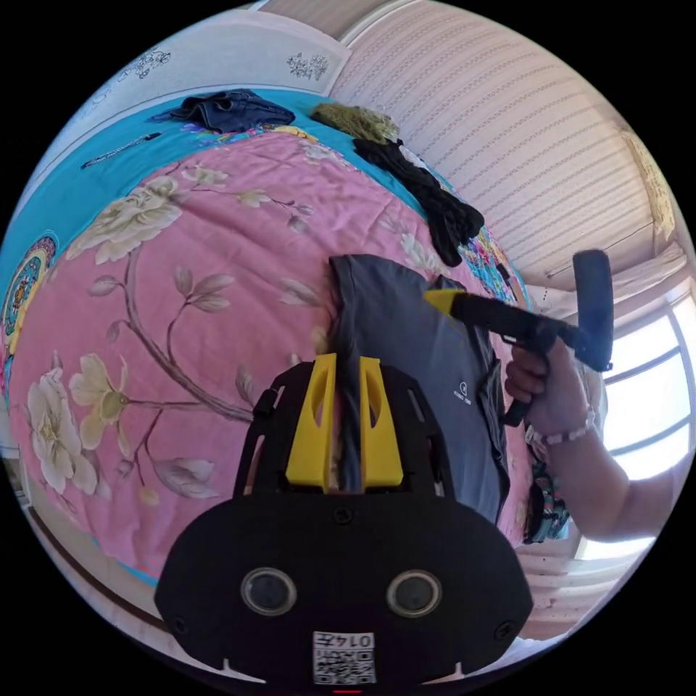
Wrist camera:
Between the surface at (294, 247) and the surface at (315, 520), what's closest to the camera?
The surface at (315, 520)
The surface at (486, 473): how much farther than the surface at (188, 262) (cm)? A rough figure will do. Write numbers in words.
Sixteen centimetres
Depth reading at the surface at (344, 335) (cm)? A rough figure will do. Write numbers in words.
Twenty-one centimetres
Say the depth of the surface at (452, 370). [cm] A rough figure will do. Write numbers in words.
Thirty-two centimetres
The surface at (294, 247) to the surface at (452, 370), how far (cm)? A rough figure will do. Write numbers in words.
Thirty centimetres
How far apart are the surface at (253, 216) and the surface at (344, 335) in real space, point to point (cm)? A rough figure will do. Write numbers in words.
Eighteen centimetres
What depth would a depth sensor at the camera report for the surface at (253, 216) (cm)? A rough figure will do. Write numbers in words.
Nineteen centimetres
